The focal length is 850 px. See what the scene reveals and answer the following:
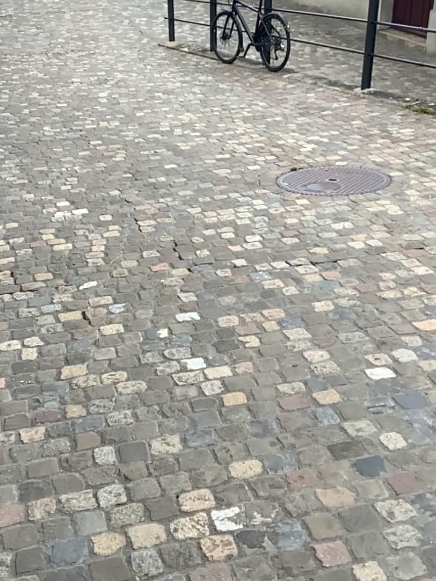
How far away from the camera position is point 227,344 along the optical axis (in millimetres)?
3386

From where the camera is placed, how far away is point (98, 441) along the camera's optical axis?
9.09ft

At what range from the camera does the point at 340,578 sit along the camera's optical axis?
2139 mm

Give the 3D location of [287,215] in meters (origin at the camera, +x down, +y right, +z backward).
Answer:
(-0.42, 0.39, -4.81)

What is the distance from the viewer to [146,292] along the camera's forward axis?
3.90 meters

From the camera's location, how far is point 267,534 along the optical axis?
7.55ft

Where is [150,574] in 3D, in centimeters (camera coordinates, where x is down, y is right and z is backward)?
(70, -17, -217)

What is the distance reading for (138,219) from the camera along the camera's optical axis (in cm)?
478

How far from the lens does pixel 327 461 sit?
260cm

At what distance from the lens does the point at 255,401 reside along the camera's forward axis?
297 centimetres

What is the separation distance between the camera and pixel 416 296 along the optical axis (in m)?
3.73
